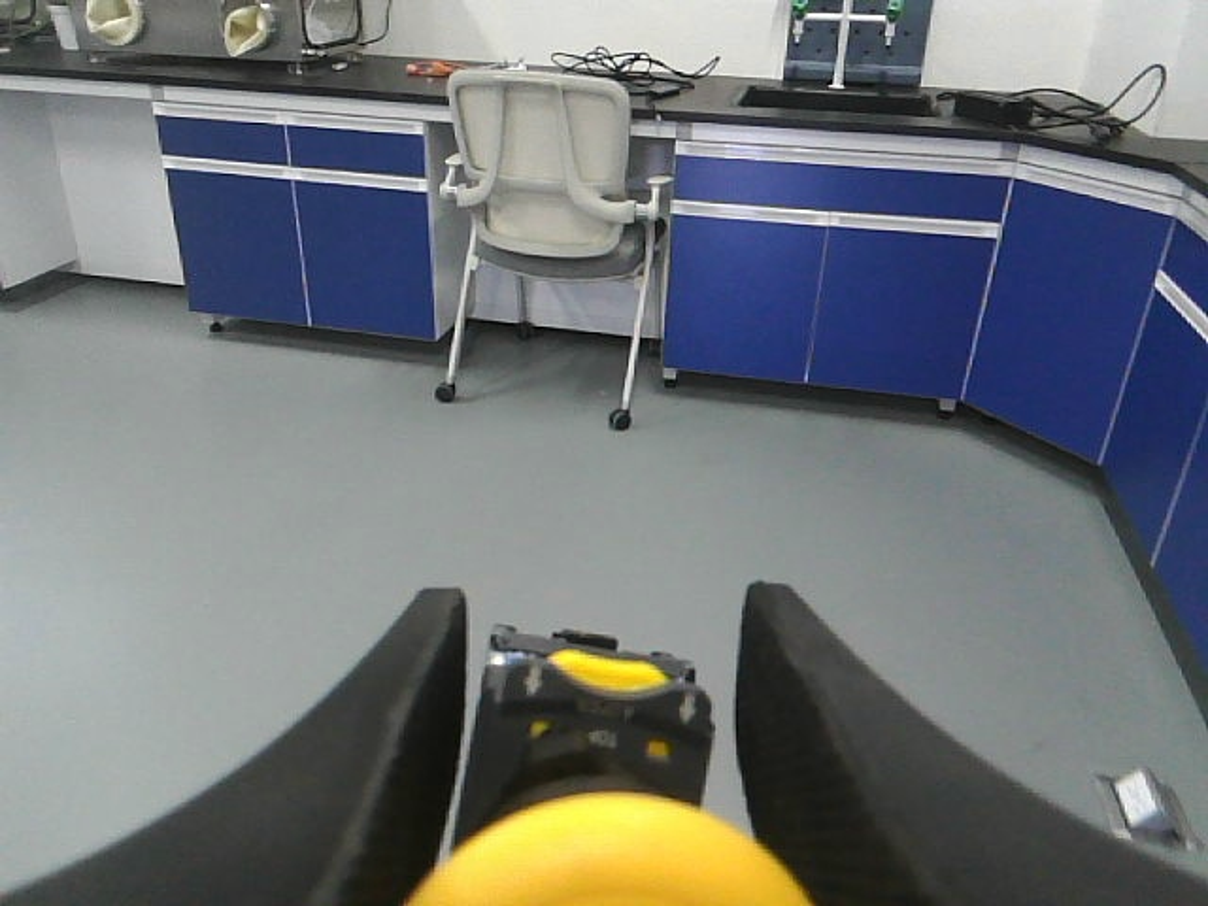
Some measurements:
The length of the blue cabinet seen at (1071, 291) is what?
0.573 m end to end.
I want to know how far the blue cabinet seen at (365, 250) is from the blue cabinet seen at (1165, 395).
Close to 1.991 m.
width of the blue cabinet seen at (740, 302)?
It measures about 0.374 m.
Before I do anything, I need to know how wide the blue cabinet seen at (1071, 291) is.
roughly 0.360 m
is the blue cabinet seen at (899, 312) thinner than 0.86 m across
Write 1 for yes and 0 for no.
1
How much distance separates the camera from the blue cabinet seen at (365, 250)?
Looks like 2.646 m.
